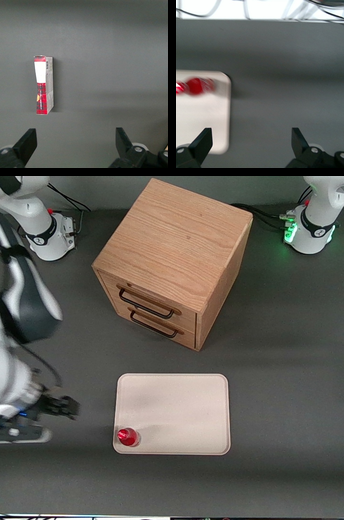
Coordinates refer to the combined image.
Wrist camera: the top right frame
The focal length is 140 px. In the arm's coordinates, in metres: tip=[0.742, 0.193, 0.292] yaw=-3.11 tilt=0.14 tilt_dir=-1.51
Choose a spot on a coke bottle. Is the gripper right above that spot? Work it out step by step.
Coke bottle: at (192, 85)
Where the gripper would land: (257, 101)
Gap right in the image ≈ -0.152 m
Gap up in the image ≈ 0.055 m
Image right, in the arm's axes = (cos(yaw), sin(yaw)) = (cos(-3.11), sin(-3.11)) = (-1.000, -0.032)
Image up, in the arm's axes = (-sin(yaw), cos(yaw)) = (0.032, -1.000)
Move = gap right × image right + gap up × image up = -0.152 × (-1.000, -0.032) + 0.055 × (0.032, -1.000) = (0.154, -0.050) m
Target = tip + move = (0.742, 0.193) + (0.154, -0.050) = (0.896, 0.143) m
Distance to move = √(0.154² + (-0.050)²) = 0.162 m
Lined up (within 0.02 m)? 0.162 ≥ 0.02, so no
